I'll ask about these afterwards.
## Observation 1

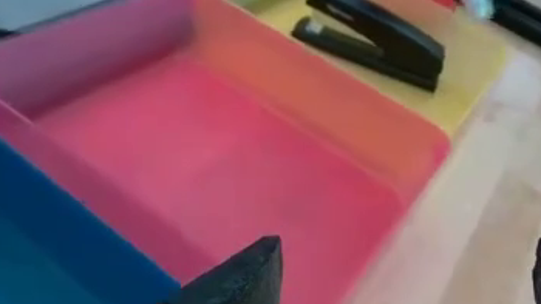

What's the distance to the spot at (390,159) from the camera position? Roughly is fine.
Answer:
381 mm
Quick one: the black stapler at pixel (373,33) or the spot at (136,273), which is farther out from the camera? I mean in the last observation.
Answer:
the black stapler at pixel (373,33)
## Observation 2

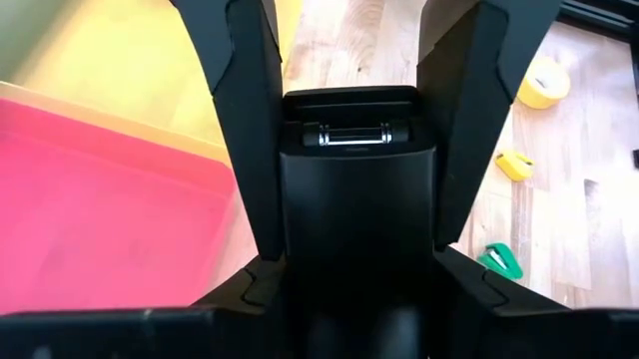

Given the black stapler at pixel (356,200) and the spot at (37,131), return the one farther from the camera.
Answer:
the spot at (37,131)
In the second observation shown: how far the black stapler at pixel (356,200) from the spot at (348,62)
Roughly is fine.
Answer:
355 mm
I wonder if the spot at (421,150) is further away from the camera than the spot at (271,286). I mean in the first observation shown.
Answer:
yep
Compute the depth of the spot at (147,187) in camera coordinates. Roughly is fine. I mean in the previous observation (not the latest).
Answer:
357 mm
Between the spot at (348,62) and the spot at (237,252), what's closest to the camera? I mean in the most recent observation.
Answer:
the spot at (237,252)
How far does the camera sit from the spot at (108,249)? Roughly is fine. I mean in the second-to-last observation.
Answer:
257 mm
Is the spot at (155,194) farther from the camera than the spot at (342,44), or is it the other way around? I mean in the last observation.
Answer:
the spot at (342,44)
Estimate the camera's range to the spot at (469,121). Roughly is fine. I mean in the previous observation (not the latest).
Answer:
475 mm
